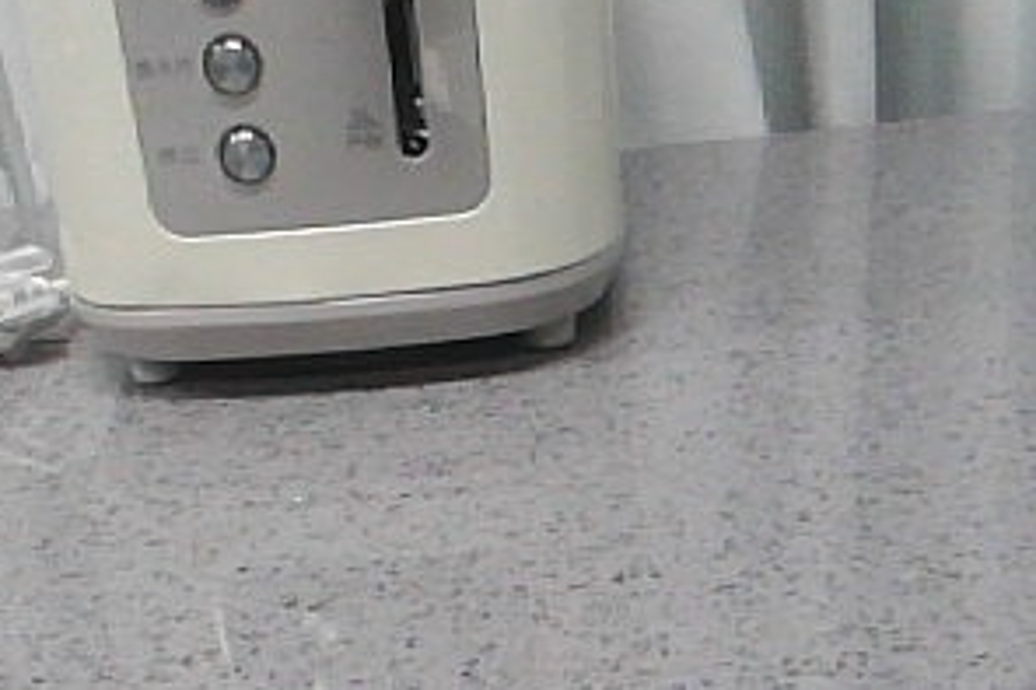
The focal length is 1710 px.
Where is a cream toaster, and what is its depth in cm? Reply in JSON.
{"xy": [320, 29], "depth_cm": 39.7}
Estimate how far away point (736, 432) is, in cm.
39.5
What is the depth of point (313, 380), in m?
0.45
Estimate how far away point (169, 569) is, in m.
0.36
